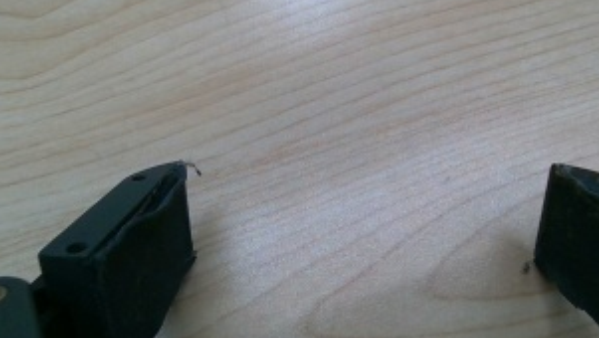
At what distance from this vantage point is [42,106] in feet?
0.404

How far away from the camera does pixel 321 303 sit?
94 millimetres

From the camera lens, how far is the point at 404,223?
0.102 m

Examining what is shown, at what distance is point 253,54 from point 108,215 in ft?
0.243

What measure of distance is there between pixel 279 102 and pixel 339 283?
0.052m

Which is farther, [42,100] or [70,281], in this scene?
[42,100]

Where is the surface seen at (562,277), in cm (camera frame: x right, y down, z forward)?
(5.4, 2.2, 8.5)

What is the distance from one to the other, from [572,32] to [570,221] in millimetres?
80

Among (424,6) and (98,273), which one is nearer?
(98,273)

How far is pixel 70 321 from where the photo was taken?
63 mm

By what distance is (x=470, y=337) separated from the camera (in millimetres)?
89

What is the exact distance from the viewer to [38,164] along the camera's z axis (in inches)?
4.51

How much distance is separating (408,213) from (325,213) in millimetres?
20

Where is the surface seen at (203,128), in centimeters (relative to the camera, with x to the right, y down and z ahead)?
(-2.6, -1.1, 11.8)

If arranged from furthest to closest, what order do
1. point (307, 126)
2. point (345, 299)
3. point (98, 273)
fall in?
1. point (307, 126)
2. point (345, 299)
3. point (98, 273)

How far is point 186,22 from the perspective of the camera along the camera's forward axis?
0.446ft

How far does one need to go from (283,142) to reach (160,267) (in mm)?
49

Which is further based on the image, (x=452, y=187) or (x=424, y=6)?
(x=424, y=6)

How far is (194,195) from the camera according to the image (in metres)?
0.108

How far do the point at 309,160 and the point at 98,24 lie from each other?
0.268ft

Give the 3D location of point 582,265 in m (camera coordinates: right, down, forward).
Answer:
(0.051, 0.017, 0.075)

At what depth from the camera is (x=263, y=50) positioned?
0.425 ft

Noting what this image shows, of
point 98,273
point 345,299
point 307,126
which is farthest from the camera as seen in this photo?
point 307,126
